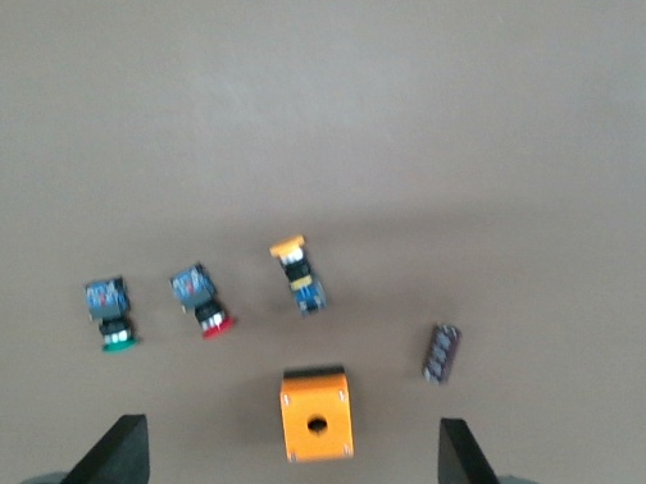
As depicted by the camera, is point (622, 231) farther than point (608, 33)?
Yes

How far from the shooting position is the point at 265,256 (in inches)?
21.93

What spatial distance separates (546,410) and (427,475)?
169 millimetres

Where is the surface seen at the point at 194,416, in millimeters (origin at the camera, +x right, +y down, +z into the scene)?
(-154, 210, 591)

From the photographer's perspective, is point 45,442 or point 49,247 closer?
point 49,247

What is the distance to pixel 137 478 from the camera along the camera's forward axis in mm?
145

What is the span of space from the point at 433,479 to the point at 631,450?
0.26 metres

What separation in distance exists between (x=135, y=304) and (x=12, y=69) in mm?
274

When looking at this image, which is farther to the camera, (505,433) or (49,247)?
(505,433)

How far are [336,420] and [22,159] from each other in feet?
1.43

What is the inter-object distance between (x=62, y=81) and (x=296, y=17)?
25.1 centimetres

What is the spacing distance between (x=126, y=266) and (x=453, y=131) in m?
0.39

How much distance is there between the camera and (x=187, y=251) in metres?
0.55

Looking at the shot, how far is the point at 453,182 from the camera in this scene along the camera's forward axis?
21.53 inches

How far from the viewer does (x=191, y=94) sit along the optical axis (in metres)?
0.52

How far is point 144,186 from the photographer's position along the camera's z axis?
0.54 metres

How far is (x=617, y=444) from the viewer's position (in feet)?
2.02

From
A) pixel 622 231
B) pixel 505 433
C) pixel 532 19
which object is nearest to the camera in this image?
pixel 532 19

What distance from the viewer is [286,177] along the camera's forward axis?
1.774ft

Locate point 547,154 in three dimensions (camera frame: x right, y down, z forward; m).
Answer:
(0.249, -0.097, 0.544)

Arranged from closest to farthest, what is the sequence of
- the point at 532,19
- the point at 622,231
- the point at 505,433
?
the point at 532,19 → the point at 622,231 → the point at 505,433

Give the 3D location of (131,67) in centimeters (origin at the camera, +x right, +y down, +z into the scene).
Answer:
(-19.8, -18.1, 51.6)

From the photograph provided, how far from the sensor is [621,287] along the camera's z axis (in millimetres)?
575
